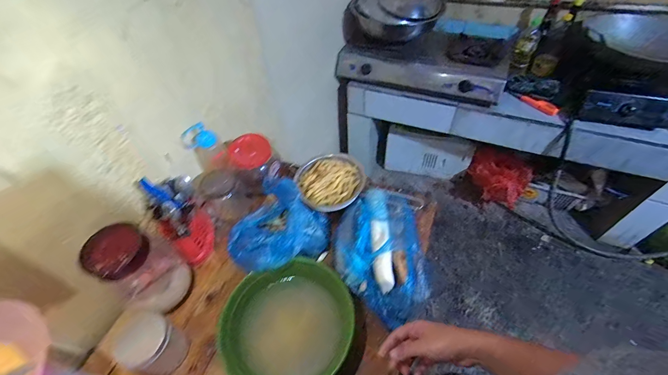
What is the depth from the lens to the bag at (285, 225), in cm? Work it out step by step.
Opposite edges: (229, 232), (330, 232)
Actual size across the line of sight: about 22.6 cm
Size in the image = 330 - 229 = 101 px
Focal length: about 310 px
Distance = focal length * actual size / size in the image = 310 * 22.6 / 101 = 69.4 cm
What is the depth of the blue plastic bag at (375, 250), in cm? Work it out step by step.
Opposite edges: (389, 191), (389, 330)
Actual size across the line of sight: about 30.3 cm
Size in the image = 330 - 191 = 139 px
Distance = focal length * actual size / size in the image = 310 * 30.3 / 139 = 67.6 cm
